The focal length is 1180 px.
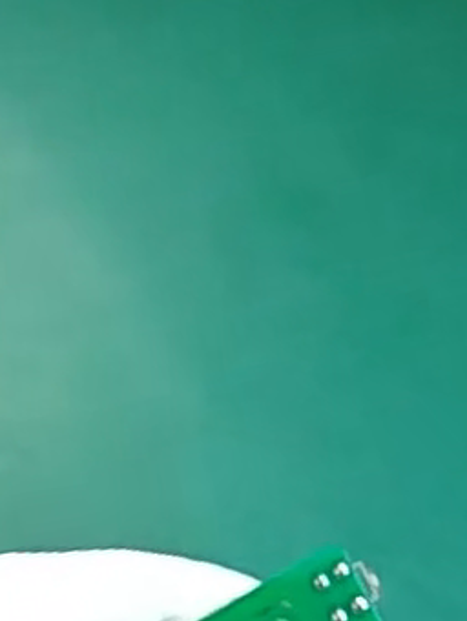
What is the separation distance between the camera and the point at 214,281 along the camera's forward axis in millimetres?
413

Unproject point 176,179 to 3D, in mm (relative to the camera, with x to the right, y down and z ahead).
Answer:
(-21, -49, 435)

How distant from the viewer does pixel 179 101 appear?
1.481ft

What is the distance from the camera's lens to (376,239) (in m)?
0.432

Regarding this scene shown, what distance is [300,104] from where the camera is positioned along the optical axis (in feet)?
1.518

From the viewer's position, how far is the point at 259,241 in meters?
0.424

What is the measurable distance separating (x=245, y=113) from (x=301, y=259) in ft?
0.227

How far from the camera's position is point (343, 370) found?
1.309 feet

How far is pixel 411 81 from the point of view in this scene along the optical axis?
1.548 feet

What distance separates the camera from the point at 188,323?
15.88 inches

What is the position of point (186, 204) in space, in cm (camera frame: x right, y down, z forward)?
(-1.7, -3.9, 42.8)

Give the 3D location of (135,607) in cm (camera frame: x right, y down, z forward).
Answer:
(-2.2, 6.6, 26.9)

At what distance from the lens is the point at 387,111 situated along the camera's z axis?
1.527 ft
